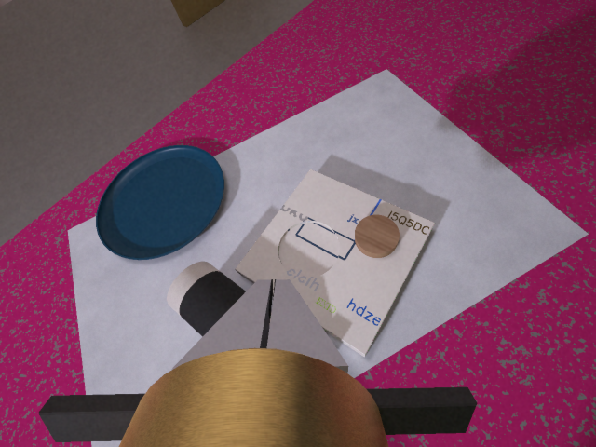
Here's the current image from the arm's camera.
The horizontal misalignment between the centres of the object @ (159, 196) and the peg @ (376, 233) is 8.7 inches.
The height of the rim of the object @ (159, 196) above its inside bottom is 0.3 inches.
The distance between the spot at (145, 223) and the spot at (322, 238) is 7.2 inches.
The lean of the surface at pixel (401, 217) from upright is 90°.
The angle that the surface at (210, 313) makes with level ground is 11°.
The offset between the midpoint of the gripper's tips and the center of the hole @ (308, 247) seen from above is 2.2 inches.
